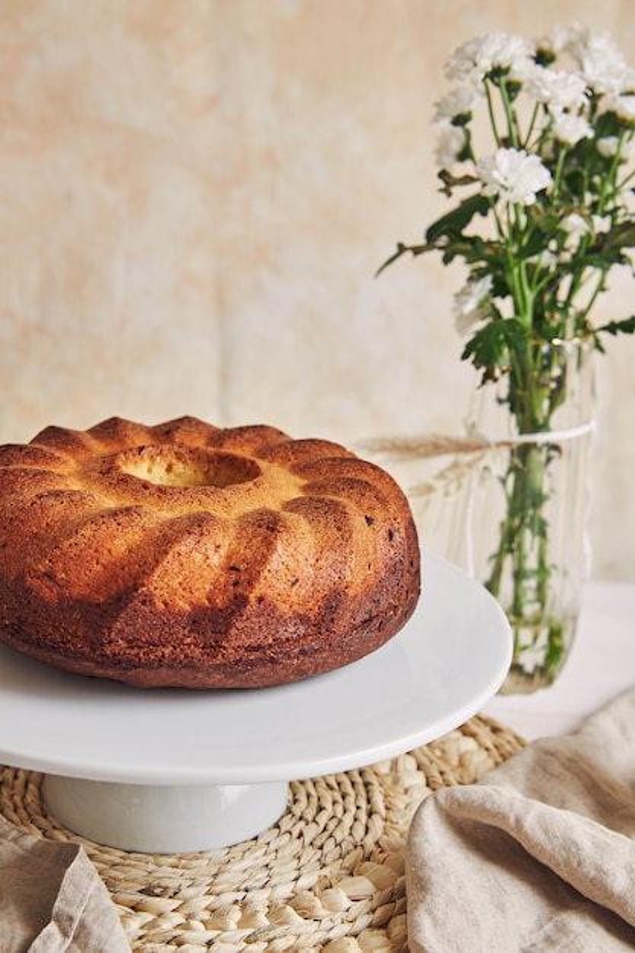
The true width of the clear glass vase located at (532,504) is 7.8 cm.
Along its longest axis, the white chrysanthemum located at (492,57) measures 4.9 cm.
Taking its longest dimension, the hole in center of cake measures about 7.1 cm.
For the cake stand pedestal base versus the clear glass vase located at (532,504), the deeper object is the clear glass vase.
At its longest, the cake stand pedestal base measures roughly 11.4 cm.
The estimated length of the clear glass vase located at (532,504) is 20.5 cm.
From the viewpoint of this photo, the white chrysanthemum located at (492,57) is 107.5 cm away.
